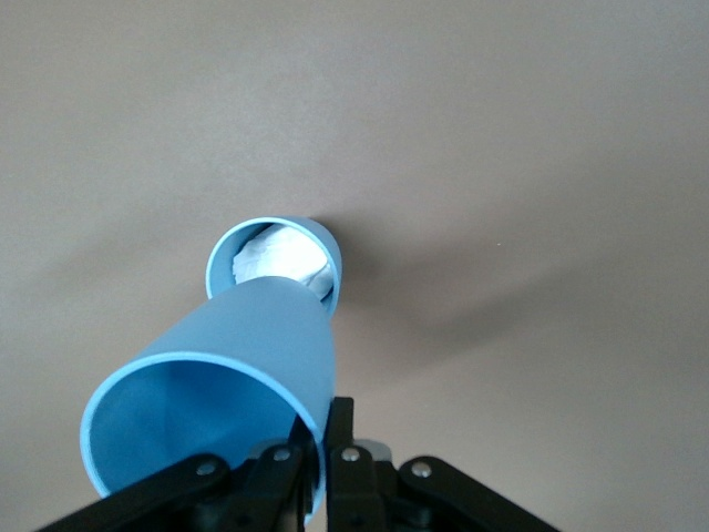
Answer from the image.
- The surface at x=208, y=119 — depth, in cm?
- Roughly 33.4 centimeters from the viewpoint.
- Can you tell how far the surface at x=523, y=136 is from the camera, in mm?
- 322 millimeters.
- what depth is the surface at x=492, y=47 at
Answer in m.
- Looks like 0.311 meters.
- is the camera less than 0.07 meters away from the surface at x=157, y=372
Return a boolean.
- False
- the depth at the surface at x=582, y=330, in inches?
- Around 13.7 inches.
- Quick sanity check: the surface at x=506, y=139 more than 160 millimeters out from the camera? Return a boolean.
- True
